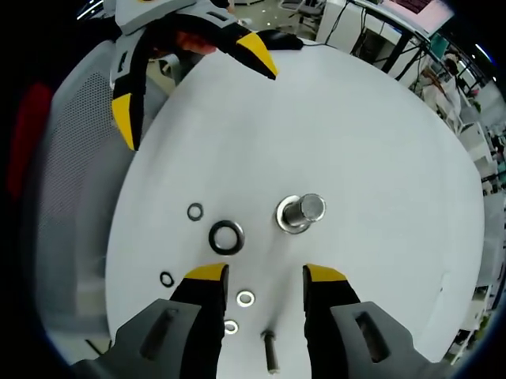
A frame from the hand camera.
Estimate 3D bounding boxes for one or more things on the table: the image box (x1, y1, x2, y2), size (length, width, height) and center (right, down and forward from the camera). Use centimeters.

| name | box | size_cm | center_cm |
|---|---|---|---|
| metal bolt | [283, 193, 326, 227] | [1.8, 1.8, 6.7] | [3.6, 2.0, 13.1] |

